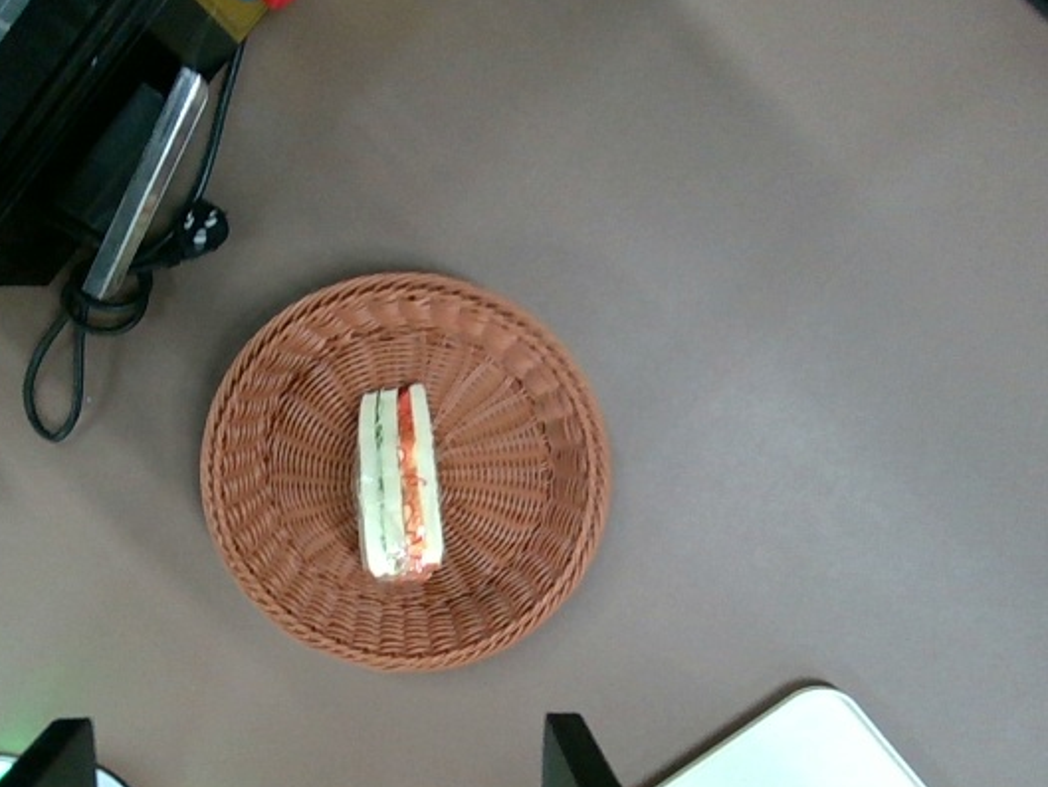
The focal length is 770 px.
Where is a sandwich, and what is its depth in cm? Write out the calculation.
Position in the image: (395, 482)
Endpoints: (357, 485), (439, 480)
Span in pixels = sqrt((439 - 357)^2 + (485 - 480)^2) = 82 px
True span: about 5.4 cm
Distance = focal length * true span / span in pixels = 770 * 5.4 / 82 = 50.7 cm
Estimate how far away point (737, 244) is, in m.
0.55
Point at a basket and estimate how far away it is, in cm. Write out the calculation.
Position in the image: (276, 460)
Endpoints: (201, 470), (607, 470)
Span in pixels = 607 - 201 = 406 px
True span: about 29.0 cm
Distance = focal length * true span / span in pixels = 770 * 29.0 / 406 = 55.0 cm
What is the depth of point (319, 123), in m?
0.55
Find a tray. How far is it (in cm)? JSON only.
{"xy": [850, 778], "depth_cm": 63.3}
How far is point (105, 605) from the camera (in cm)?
65.2
